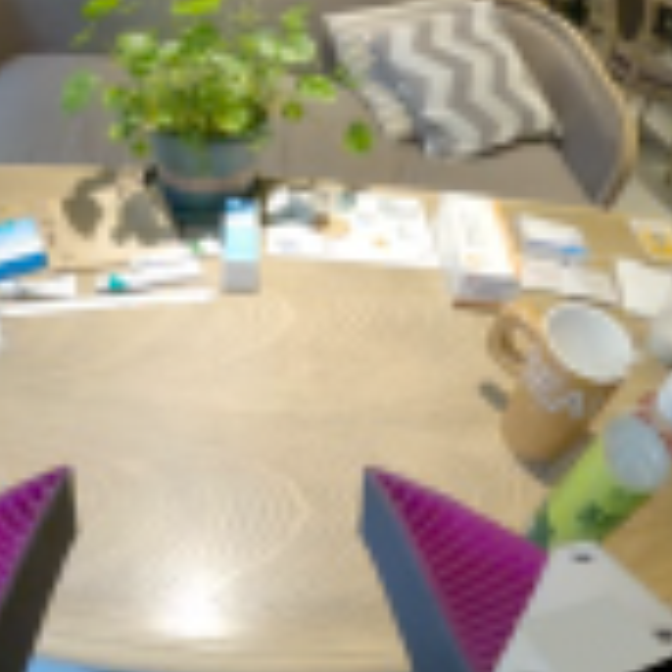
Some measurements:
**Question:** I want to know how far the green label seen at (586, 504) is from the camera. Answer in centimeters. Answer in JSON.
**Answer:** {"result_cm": 38.9}

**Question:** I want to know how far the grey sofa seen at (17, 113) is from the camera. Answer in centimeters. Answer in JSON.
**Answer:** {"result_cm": 116.1}

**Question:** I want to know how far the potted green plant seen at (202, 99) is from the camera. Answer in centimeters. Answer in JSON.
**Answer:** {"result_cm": 58.5}

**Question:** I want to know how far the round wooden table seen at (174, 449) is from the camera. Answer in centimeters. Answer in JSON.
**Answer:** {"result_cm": 49.1}

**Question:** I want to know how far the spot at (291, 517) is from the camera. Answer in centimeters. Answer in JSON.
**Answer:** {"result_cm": 46.7}

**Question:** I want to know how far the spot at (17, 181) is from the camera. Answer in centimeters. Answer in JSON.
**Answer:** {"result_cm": 71.6}

